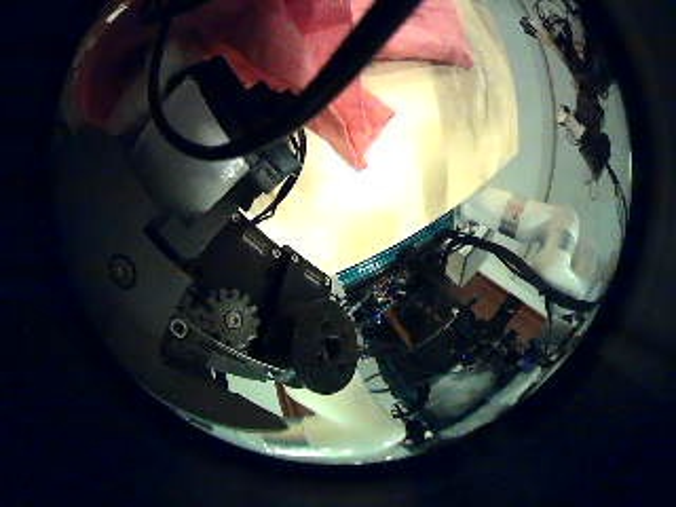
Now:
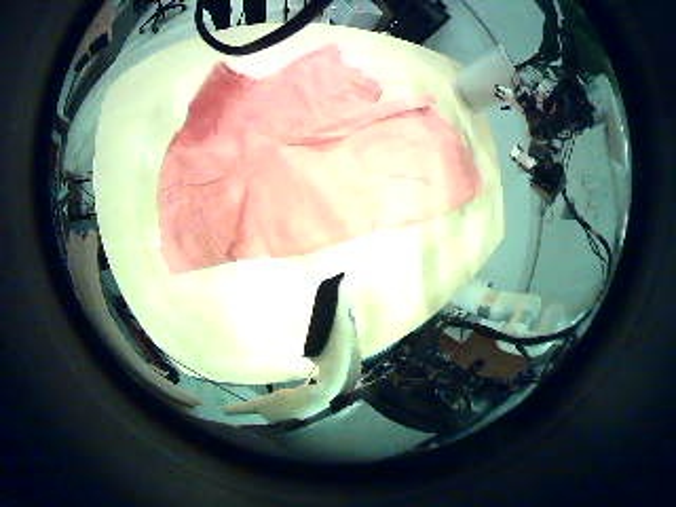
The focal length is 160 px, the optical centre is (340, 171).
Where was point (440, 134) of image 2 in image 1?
out of view
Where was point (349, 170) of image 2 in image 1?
out of view
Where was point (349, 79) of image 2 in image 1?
out of view
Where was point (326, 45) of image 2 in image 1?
out of view
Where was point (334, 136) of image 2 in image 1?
out of view
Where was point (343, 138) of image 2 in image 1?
out of view
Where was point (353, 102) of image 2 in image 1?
out of view
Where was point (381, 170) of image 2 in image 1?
out of view
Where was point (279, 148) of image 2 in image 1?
out of view
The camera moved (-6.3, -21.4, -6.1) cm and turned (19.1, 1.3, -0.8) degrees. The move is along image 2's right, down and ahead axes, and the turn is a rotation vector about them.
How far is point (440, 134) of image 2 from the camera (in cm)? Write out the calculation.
Same point in image 1: out of view, so can't triangulate
Estimated depth: about 34.2 cm
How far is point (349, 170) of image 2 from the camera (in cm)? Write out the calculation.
Same point in image 1: out of view, so can't triangulate
Estimated depth: about 23.2 cm
